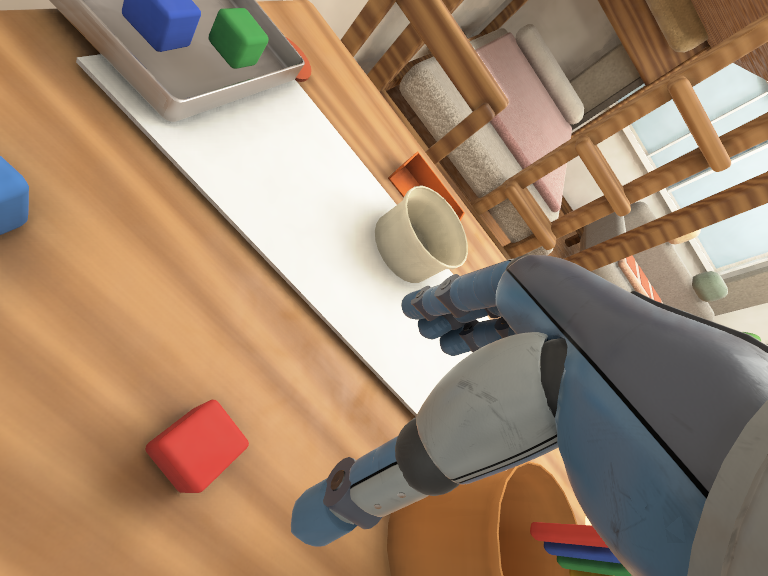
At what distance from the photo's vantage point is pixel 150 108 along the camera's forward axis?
315 millimetres

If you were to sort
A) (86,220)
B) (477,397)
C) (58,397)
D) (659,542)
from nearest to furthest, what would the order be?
(659,542)
(477,397)
(58,397)
(86,220)

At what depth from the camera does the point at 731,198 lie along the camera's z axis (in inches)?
49.40

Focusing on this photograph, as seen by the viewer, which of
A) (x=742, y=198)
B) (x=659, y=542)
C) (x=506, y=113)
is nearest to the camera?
(x=659, y=542)

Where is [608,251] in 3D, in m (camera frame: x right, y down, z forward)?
(0.928, -0.151, 1.522)

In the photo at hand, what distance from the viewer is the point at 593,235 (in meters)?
3.137

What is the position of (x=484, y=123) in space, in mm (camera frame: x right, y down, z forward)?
(227, -371, 829)

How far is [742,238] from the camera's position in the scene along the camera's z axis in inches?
136.13

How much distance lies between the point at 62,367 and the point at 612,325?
0.941 ft

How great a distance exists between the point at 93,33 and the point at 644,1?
3.608 meters

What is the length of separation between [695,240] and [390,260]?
4371mm

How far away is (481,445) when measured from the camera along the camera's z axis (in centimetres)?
7.7

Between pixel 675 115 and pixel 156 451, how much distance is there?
4228 millimetres

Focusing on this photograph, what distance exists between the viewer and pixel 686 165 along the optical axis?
4.269 ft

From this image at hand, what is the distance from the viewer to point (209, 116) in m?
0.352

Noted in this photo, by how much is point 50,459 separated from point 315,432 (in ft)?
0.560

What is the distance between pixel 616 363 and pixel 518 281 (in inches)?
1.73

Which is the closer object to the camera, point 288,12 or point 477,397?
point 477,397

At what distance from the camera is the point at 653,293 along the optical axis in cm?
329.5

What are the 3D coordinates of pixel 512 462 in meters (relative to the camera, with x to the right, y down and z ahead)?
(0.027, 0.037, 0.078)

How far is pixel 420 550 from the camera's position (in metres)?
0.296

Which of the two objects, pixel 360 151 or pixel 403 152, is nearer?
pixel 360 151

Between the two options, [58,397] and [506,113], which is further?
[506,113]
